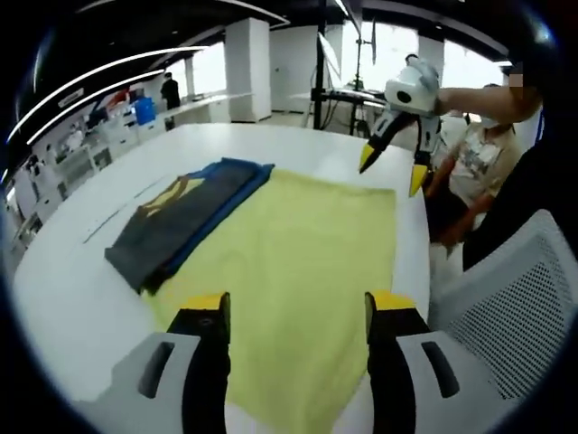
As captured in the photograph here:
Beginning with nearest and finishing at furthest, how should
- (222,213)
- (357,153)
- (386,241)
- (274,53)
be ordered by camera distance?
(386,241) → (222,213) → (357,153) → (274,53)

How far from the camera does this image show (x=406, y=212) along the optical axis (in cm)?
28.9

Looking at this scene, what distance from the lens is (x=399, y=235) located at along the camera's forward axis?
0.814 ft

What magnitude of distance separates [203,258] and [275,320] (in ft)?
0.39

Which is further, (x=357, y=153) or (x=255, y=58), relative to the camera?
(x=255, y=58)

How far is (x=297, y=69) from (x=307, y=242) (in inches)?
206.16

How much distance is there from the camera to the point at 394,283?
190 millimetres

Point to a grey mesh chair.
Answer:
(507,298)

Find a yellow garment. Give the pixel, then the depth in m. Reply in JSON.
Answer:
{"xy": [293, 244], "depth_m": 0.238}

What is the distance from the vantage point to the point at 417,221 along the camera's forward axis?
0.887ft

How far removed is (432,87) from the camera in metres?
0.17

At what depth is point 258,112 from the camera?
399.2cm

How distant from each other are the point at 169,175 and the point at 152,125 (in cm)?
213.3

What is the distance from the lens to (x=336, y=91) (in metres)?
0.61

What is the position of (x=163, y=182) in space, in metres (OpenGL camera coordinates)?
(-0.321, 0.073, -0.374)

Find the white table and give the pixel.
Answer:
[81, 289]

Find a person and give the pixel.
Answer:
(470,164)

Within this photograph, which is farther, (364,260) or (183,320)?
(364,260)

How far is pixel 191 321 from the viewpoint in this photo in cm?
7.1

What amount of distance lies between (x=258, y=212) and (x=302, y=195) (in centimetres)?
8.0

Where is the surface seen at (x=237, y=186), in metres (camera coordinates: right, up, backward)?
(-0.108, 0.046, -0.331)
